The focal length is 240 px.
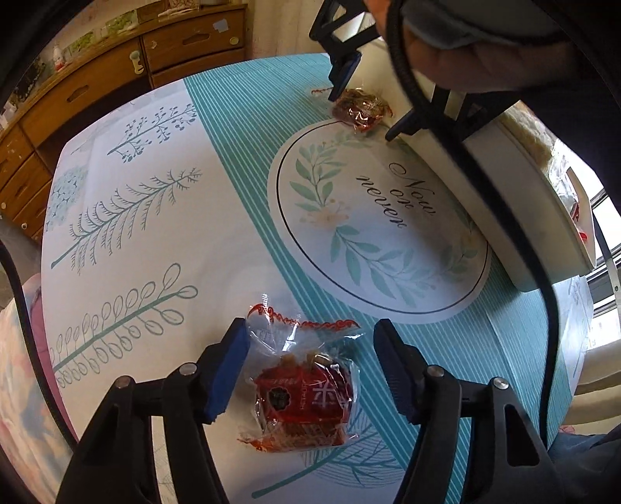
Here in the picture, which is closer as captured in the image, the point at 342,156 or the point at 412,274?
the point at 412,274

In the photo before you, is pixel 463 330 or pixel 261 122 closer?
pixel 463 330

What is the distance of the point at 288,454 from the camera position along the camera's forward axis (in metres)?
0.101

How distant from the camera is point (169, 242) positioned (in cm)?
13.9

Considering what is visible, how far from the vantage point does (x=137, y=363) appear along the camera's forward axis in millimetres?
107

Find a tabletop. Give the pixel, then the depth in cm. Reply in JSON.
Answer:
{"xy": [233, 163], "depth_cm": 16.9}

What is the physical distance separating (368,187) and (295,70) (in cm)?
23.0

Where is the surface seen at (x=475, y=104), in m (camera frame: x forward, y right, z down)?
(0.102, 0.109, -0.104)

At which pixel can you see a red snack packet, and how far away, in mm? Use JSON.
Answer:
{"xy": [305, 403], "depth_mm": 91}

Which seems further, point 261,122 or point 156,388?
point 261,122

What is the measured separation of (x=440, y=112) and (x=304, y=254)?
0.146m

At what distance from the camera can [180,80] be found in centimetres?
22.5

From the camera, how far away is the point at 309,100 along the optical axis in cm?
21.8

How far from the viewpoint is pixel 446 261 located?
6.31 inches

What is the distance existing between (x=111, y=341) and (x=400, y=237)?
0.210m

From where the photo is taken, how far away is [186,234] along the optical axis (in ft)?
0.467

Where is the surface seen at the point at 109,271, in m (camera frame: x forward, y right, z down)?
(0.124, -0.139, 0.006)

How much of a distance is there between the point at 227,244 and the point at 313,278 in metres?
0.057

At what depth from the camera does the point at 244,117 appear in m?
0.195
